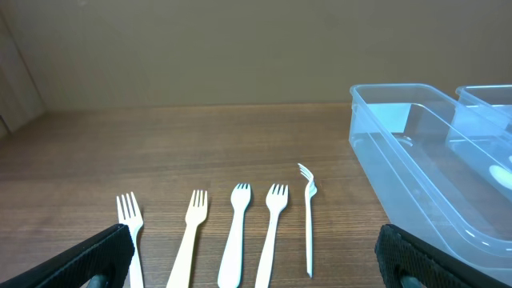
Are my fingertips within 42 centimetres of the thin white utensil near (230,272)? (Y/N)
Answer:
Y
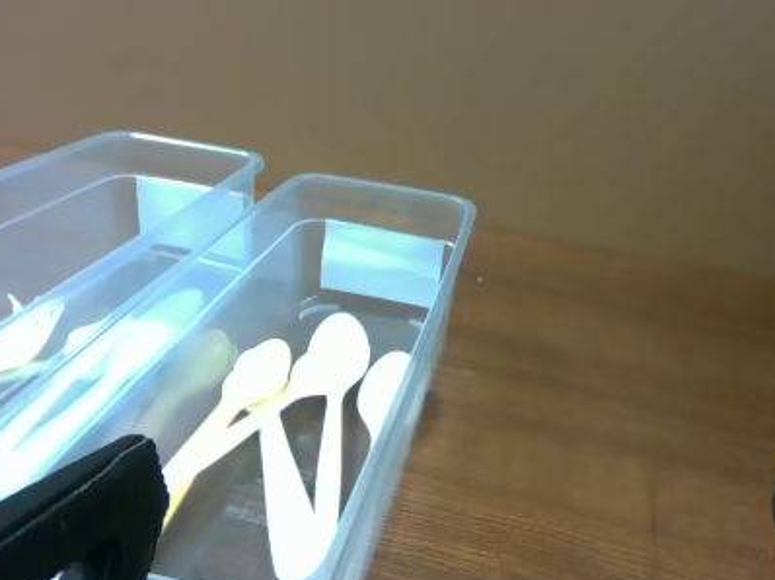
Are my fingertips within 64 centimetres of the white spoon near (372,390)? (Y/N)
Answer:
Y
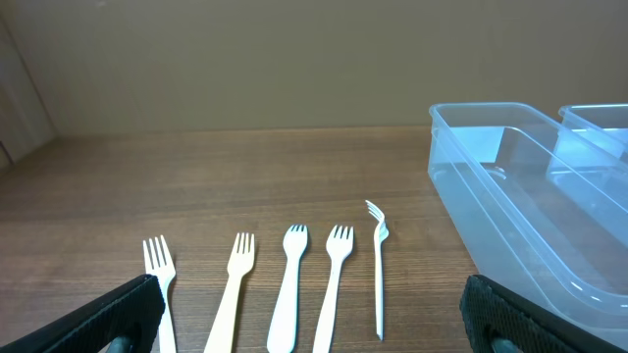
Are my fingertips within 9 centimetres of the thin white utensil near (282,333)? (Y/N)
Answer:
N
